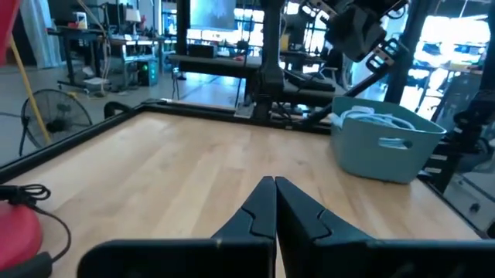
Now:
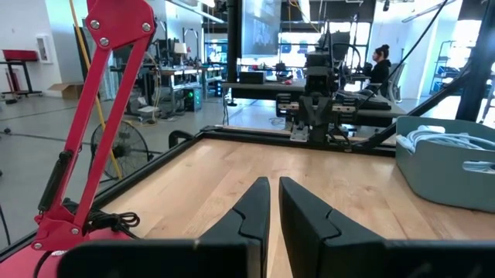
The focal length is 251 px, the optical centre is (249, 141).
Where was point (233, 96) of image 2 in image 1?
[183, 70]
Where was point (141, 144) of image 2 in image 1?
[85, 117]
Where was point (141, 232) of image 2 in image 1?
[51, 205]
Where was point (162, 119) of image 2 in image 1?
[112, 92]
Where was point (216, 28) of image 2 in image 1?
out of view
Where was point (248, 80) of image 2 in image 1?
[198, 53]
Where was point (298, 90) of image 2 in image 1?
[249, 67]
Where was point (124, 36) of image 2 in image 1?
out of view
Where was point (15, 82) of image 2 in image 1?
out of view
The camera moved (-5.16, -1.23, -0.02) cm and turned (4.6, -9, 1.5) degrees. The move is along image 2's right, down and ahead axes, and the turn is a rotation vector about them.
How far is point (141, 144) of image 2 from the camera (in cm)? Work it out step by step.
Match in image 1: (85, 117)
Lens distortion: small
Without the rotation = (85, 117) rotated by (-4.6, 9, -1.5) degrees = (137, 142)
Parallax in x = 137 - 141 = -4 px, too small to triangulate
Depth ≈ 221.0 cm
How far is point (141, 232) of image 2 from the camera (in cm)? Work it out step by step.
Match in image 1: (51, 205)
Lens distortion: small
Without the rotation = (51, 205) rotated by (-4.6, 9, -1.5) degrees = (107, 224)
Parallax in x = 107 - 141 = -34 px
Pixels from centre = 107 - 249 = -142 px
Depth = (focal length · move right - pixels from centre · move ahead) / parallax = (251 · (-5.16) - (-142) · (-0.02)) / (-34) = (-1295.16 - 2.84) / (-34) = -1298 / (-34) = 38.2 cm
